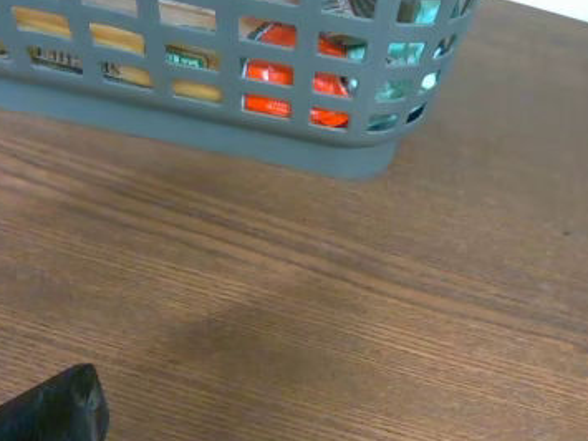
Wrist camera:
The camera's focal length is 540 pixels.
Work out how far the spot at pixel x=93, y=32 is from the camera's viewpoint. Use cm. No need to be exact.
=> 28cm
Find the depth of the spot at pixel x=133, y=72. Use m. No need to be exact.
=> 0.30m
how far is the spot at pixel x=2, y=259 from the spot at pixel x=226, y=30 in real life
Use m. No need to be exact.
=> 0.15m
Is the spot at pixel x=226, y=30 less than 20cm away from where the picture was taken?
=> no
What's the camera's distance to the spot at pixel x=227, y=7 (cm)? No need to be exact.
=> 25cm
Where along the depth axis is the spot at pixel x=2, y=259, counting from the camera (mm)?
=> 277mm
